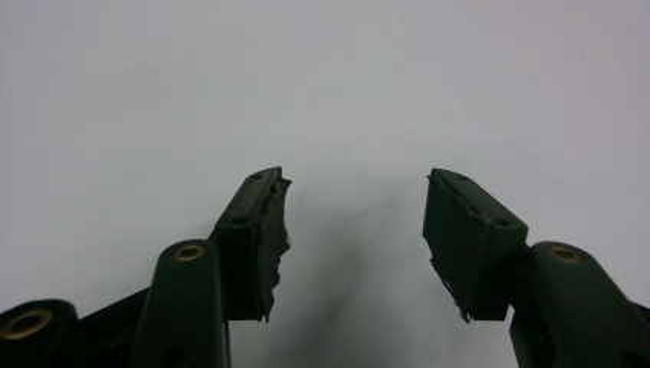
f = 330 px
Relative to the camera, the point at (420, 351) sits at a depth of 4.5 inches.
Checking the point at (29, 183) against the point at (463, 328), the farther from the camera turns out to be the point at (29, 183).
Depth comparison of the point at (154, 183) and the point at (151, 98): the farther is the point at (151, 98).
The estimated depth of the point at (233, 241) from the camera is 2.7 inches.
